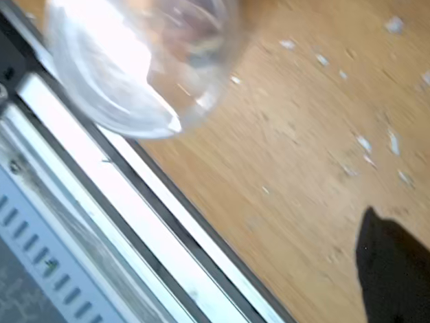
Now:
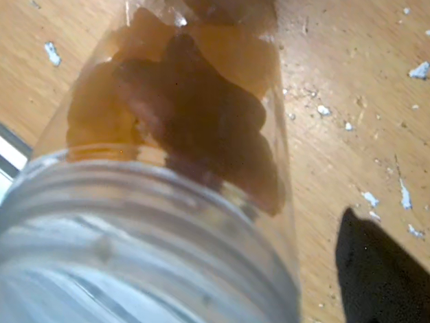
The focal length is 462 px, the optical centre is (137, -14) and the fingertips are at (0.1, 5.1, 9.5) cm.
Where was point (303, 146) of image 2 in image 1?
[307, 92]
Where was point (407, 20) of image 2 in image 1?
out of view
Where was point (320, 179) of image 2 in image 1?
[321, 123]
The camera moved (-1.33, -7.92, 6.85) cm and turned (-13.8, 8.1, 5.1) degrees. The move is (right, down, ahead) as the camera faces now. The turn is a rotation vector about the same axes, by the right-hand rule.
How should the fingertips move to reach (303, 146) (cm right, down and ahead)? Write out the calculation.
Match in image 1: (307, 92)
Lens distortion: small
Corrected for the turn = (307, 92) rotated by (13.8, -8.1, -5.1) degrees = (236, -35)
Disparity in y = -35 - 146 = -181 px
Pixels from centre = -35 - (-14) = -21 px
Depth = (focal length * move down - pixels from centre * move ahead) / disparity = (462 * (-7.92) - (-21) * 6.85) / (-181) = (-3659.04 - (-143.85)) / (-181) = -3515.19 / (-181) = 19.4 cm
Right of the camera: about 7.0 cm
Down from the camera: about 6.2 cm
Offset = (right, down, depth) - fingertips = (7.0, 6.2, 19.4) - (0.1, 5.1, 9.5) = (6.9, 1.1, 9.9) cm
Between the fingers? no
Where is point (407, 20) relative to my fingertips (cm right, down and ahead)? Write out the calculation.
Match in image 1: out of view, so can't triangulate
Estimated depth: about 17.0 cm
Right of the camera = (x - centre x) * depth / focal length = (407 - 137) * 17.0 / 462 = 9.9 cm
Down from the camera = (y - centre y) * depth / focal length = (20 - (-14)) * 17.0 / 462 = 1.3 cm
Offset = (right, down, depth) - fingertips = (9.9, 1.3, 17.0) - (0.1, 5.1, 9.5) = (9.8, -3.8, 7.5) cm
Between the fingers? no
